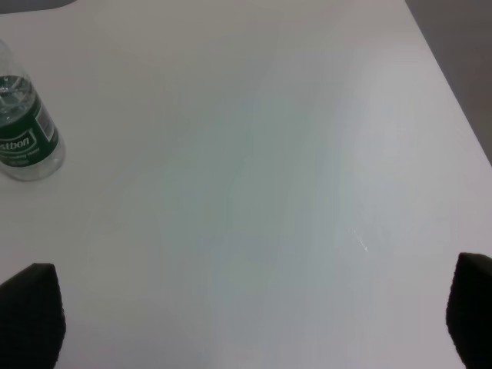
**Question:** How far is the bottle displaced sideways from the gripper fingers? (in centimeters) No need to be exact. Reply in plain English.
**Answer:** From here, 17 cm left.

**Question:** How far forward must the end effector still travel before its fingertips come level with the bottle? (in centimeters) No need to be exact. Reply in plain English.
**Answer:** 25 cm.

